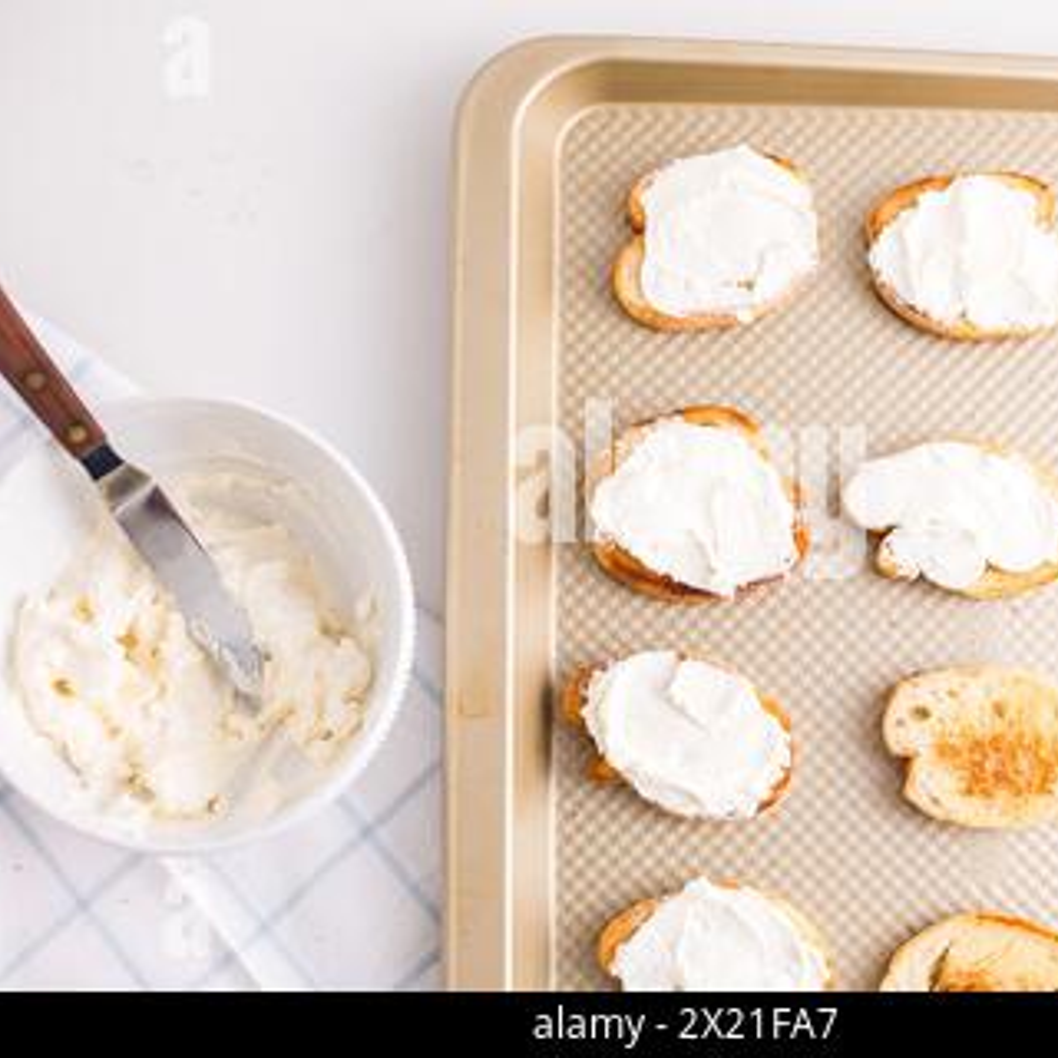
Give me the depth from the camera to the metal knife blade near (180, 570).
0.799 m

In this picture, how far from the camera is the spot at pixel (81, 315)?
0.852 m

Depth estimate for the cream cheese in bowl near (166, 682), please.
0.807 m

